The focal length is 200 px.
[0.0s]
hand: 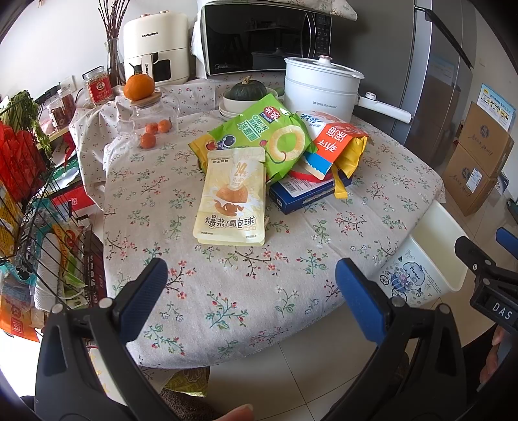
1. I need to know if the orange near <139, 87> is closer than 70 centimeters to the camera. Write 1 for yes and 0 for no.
1
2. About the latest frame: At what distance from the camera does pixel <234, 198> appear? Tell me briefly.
Pixel <234, 198> sits about 28.1 centimeters away.
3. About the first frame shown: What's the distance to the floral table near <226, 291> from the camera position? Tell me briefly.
It's roughly 21.8 centimeters from the lens.
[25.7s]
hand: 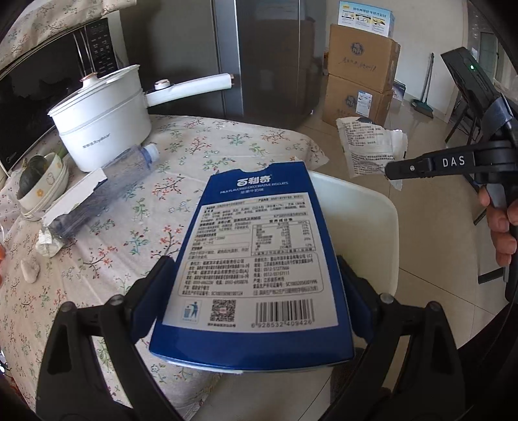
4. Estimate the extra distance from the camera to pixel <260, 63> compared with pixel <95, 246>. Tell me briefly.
Approximately 24.5 centimeters.
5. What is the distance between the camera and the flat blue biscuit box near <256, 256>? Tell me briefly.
10.0 centimeters, roughly.
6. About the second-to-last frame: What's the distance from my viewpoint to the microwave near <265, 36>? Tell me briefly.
Maybe 45.6 centimeters.
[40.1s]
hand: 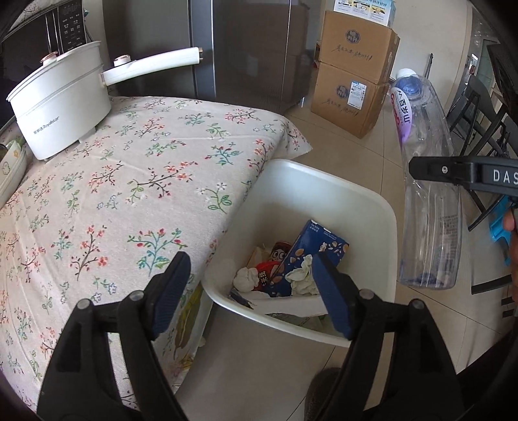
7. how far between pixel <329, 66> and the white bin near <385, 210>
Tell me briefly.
Roughly 84.1 centimeters.
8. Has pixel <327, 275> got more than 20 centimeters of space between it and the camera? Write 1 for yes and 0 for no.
0
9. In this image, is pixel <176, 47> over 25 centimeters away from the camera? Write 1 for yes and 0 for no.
1
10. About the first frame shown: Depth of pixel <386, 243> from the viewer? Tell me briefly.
It's about 25.2 centimeters away.
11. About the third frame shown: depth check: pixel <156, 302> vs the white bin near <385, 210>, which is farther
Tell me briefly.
It's the white bin near <385, 210>.
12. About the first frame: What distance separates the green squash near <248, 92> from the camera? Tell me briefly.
Maybe 44.8 centimeters.
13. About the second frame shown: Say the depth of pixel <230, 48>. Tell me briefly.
It's about 38.0 centimeters away.
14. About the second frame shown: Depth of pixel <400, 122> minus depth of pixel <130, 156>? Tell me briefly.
Pixel <400, 122> sits 87.3 centimeters further back.
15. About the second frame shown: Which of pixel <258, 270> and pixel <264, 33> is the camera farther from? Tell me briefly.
My answer is pixel <264, 33>.
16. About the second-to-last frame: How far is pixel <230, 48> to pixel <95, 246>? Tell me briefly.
I'd say 50.3 centimeters.
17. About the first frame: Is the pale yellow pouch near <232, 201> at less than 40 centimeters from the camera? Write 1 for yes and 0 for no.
1
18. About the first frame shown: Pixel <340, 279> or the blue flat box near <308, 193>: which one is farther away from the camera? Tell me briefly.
The blue flat box near <308, 193> is further away.
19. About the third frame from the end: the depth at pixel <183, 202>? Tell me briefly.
Roughly 31.8 centimeters.
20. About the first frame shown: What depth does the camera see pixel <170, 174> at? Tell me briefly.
It's about 36.9 centimeters away.
